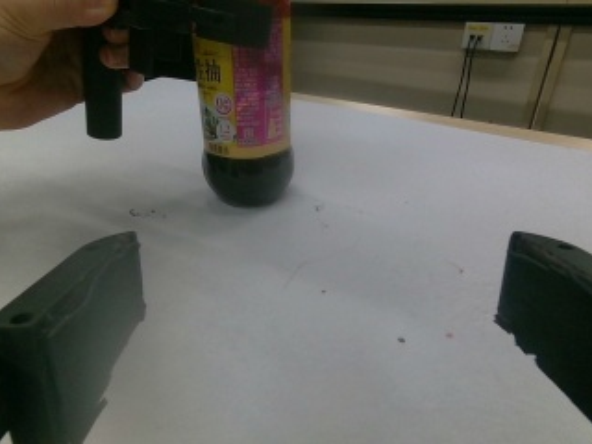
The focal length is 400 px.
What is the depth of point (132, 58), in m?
0.243
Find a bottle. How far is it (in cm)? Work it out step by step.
Pixel: (243, 74)
Edges: (200, 104), (288, 102)
Span in pixels = √((288 - 200)² + (104 - 102)²) = 88 px
Physical span ≈ 5.8 cm
Distance from the camera = focal length · physical span / span in pixels = 400 · 5.8 / 88 = 26.4 cm
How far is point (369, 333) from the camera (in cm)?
18.6
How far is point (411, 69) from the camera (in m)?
1.461
